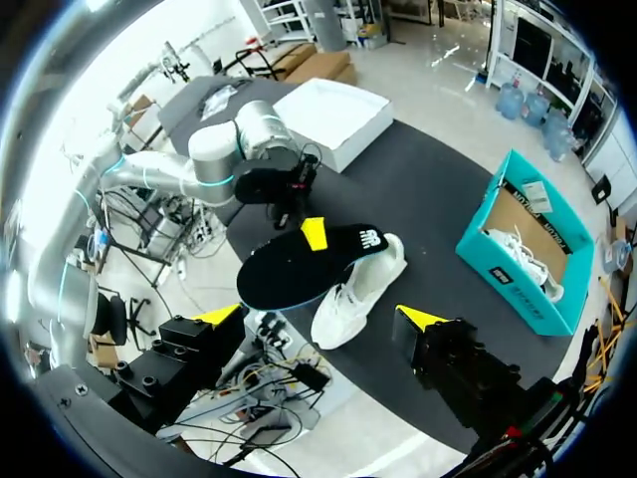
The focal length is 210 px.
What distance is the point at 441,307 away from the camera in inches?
16.48

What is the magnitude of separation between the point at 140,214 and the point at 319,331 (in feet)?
6.349

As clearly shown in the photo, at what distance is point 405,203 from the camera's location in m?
0.527

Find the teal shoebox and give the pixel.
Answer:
[528,240]

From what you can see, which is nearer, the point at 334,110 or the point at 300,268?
the point at 300,268

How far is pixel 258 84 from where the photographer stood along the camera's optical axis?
1.022 meters

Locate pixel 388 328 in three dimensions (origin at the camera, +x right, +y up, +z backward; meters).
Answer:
(0.159, -0.217, -0.438)

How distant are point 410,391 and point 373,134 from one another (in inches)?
28.94

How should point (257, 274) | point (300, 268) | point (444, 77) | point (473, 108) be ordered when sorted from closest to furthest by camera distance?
point (257, 274)
point (300, 268)
point (473, 108)
point (444, 77)

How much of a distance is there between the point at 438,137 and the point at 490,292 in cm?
152.5

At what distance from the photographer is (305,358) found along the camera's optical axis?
3.387 ft

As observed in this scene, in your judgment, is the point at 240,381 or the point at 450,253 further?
the point at 240,381

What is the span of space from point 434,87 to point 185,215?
115.77 inches

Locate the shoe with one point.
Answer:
(360, 293)

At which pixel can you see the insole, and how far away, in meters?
(310,263), 0.241 meters

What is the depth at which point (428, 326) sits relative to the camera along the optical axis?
78 mm

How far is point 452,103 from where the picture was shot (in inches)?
60.35

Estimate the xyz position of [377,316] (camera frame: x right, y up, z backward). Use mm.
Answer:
(134, -190, -455)

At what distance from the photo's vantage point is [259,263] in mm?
217

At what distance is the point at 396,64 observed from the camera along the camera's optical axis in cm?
196.3
